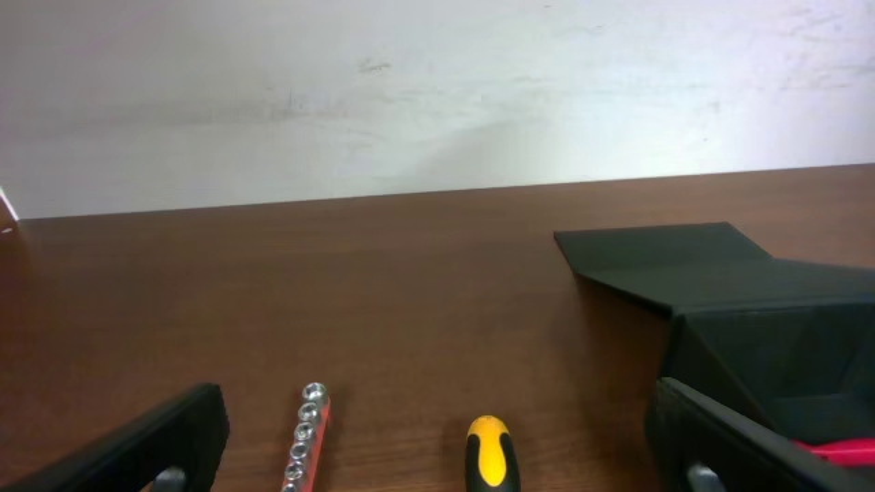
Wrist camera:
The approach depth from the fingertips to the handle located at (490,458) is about 9cm.
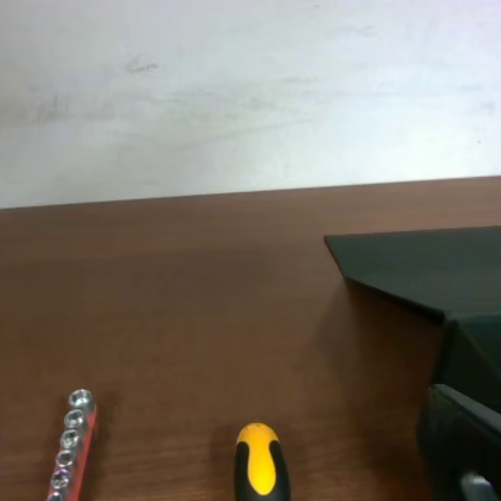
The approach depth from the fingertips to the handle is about 9cm.
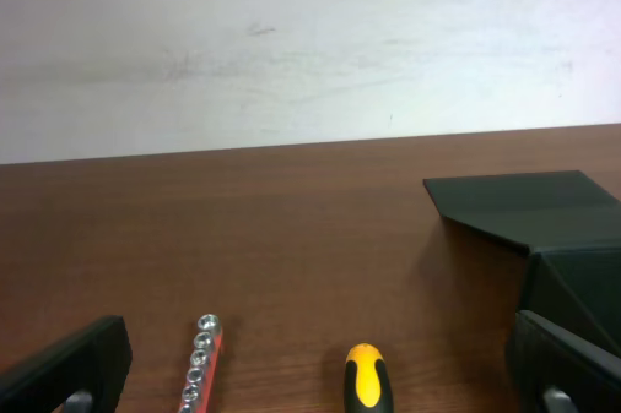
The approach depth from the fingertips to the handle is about 9cm.
